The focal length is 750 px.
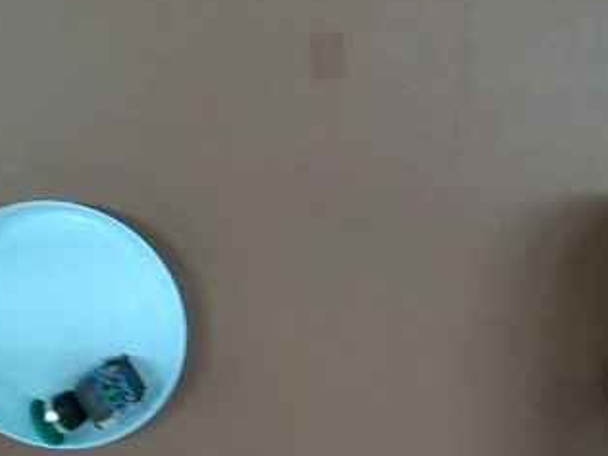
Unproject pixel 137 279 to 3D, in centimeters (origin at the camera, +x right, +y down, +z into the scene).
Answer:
(-12.1, 3.9, 54.6)

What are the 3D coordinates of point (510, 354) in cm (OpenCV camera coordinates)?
(15.7, 9.6, 55.6)

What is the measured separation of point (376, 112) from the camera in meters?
0.536

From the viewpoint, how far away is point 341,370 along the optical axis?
0.557m

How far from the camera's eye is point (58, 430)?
1.757 feet

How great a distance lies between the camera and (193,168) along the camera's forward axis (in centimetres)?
54.0

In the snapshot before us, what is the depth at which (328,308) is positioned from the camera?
1.810 feet

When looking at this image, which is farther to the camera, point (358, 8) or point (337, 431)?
point (337, 431)

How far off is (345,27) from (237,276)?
0.620ft

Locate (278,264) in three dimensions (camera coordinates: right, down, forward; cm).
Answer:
(-1.9, 2.8, 54.8)

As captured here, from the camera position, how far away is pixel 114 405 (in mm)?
529

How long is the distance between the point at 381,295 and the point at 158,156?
18.9 centimetres

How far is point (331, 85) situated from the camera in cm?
53.3

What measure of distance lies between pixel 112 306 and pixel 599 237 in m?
0.362

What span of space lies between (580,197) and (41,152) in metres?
0.386

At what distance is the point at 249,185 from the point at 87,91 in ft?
0.422

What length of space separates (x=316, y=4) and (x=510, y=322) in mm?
266

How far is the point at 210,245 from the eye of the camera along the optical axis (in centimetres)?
54.6

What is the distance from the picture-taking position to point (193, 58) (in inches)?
20.90
